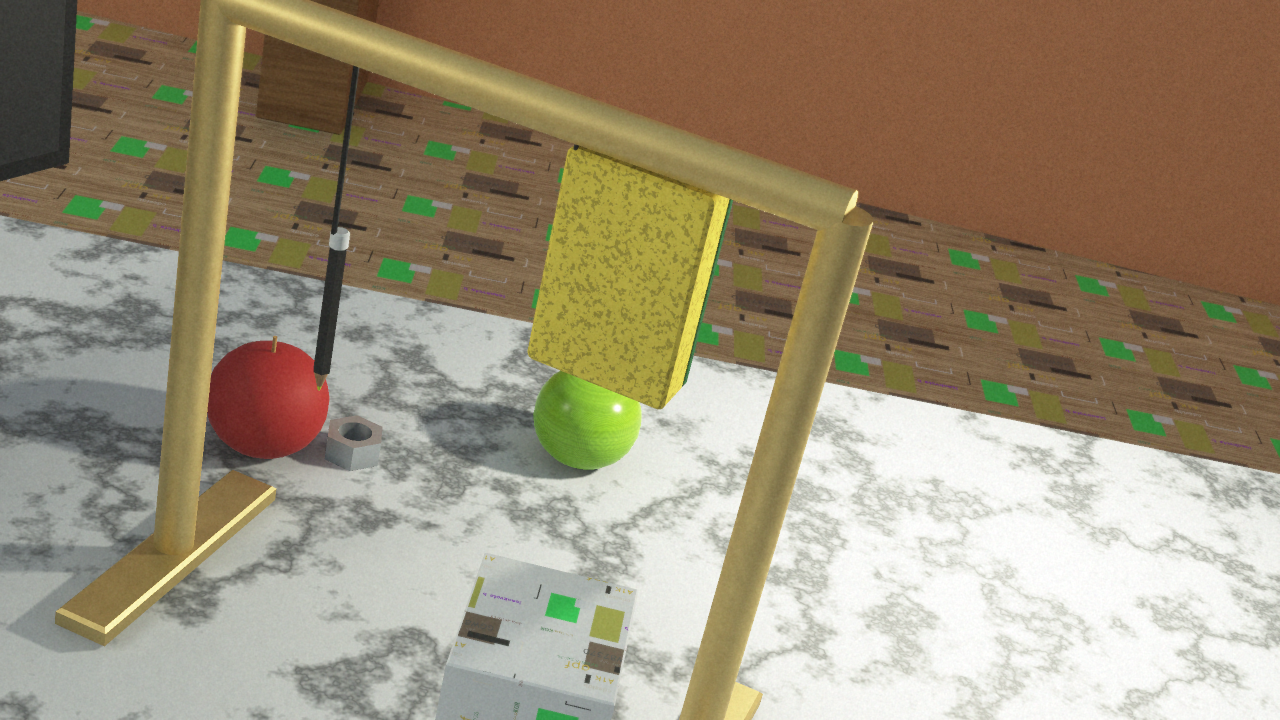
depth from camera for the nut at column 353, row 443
Looks like 1.073 m.
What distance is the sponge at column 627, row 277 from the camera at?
Roughly 0.792 m.
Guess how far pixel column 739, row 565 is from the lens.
The depth is 0.822 m.
